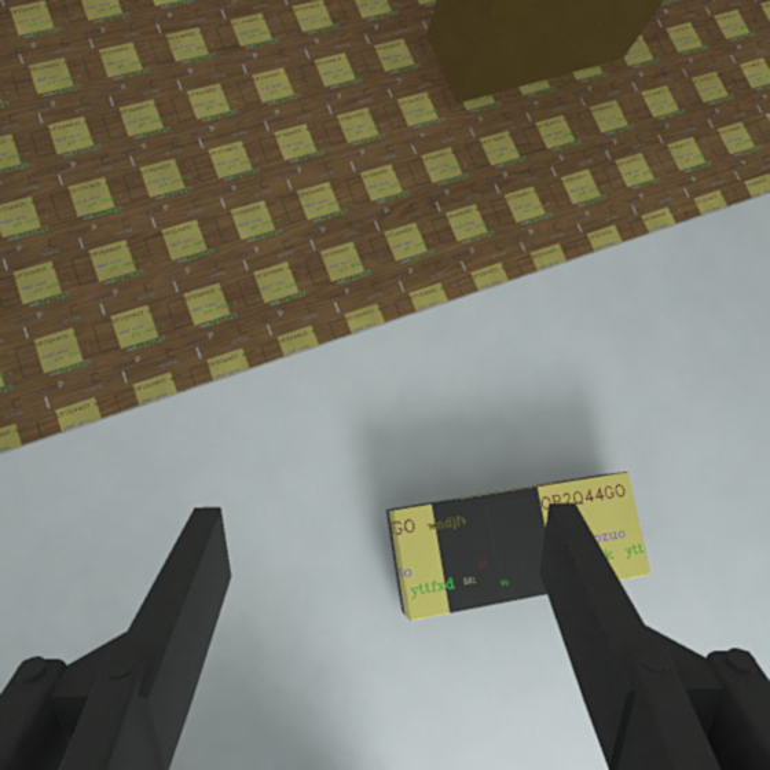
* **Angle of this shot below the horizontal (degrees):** 76 deg
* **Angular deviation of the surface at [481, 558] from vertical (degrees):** 90 deg
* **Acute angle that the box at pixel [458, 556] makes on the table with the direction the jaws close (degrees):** 8 deg
